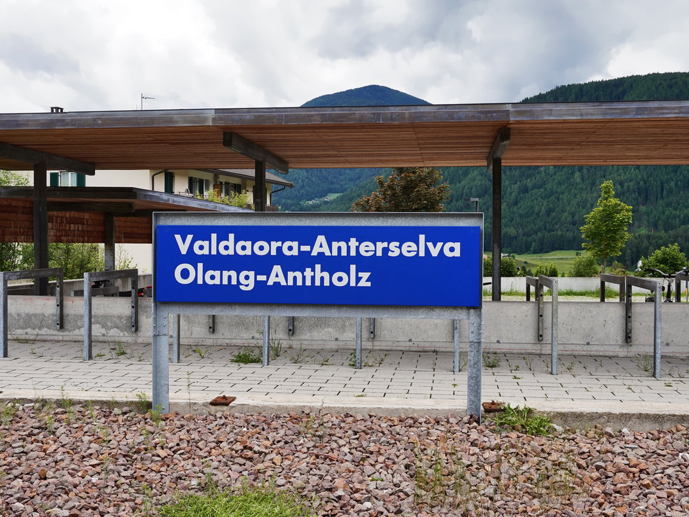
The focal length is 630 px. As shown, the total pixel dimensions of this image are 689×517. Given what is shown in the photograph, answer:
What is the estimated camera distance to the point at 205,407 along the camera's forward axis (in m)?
5.01

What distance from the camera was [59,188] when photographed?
45.6 ft

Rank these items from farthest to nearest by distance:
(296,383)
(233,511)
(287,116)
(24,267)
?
(24,267), (287,116), (296,383), (233,511)

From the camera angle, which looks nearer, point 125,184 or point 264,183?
point 264,183

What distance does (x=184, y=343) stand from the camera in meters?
9.72

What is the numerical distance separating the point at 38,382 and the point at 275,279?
3.63 meters

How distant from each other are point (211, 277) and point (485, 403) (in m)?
2.38

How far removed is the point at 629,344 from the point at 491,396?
3.60 m

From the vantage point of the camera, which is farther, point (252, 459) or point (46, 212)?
point (46, 212)

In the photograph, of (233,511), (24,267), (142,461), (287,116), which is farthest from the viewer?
(24,267)

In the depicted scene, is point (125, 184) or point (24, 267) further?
point (125, 184)

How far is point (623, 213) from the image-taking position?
62.1m

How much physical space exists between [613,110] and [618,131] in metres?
1.64

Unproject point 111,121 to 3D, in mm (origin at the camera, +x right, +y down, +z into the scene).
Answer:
(-3333, -1962, 8988)

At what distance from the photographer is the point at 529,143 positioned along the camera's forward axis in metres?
10.7

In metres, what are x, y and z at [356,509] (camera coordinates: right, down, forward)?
(0.06, 1.36, 3.38)

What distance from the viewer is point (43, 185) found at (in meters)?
12.3

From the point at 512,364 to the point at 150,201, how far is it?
981 cm

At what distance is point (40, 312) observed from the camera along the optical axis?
10.1 m

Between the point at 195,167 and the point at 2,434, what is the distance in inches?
417

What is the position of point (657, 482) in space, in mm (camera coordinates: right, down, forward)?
(1859, 1329, 3706)

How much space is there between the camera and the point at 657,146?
433 inches

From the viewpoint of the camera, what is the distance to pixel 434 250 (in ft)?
15.5
